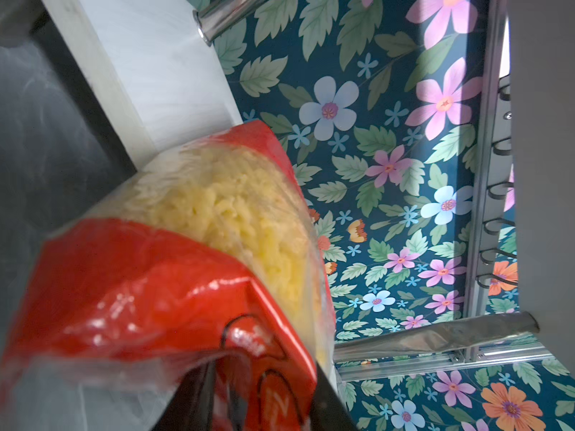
Is the spot at pixel (365, 219) nearer to the camera than the spot at pixel (188, 383), or the other way round? Use a full sentence. Out of the spot at pixel (188, 383) and the spot at pixel (365, 219), closest to the camera is the spot at pixel (188, 383).
How far off is the spot at pixel (463, 224) from whoever took this picture? Use a full sentence. From where the picture was taken, the spot at pixel (463, 224) is about 53.7 cm away.
What depth does the camera see the spot at pixel (151, 222) at? Use a full sentence. The camera's distance to the spot at pixel (151, 222) comes out to 7.1 cm.
depth from camera for the spot at pixel (48, 183)
Use a full sentence. The spot at pixel (48, 183) appears at a camera distance of 11.5 cm.
What's the z-distance of the spot at pixel (303, 407) from the camera? Use a full sentence. The distance between the lens and the spot at pixel (303, 407) is 6.8 cm.
